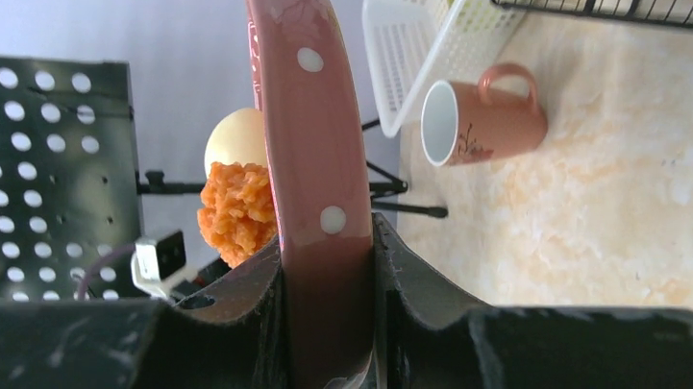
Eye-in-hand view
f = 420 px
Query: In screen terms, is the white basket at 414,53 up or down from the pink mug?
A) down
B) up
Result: B) up
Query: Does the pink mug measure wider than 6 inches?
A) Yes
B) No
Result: B) No
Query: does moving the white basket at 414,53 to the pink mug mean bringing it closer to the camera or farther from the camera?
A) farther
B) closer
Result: B) closer
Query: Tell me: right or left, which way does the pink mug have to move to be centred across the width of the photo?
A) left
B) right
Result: A) left
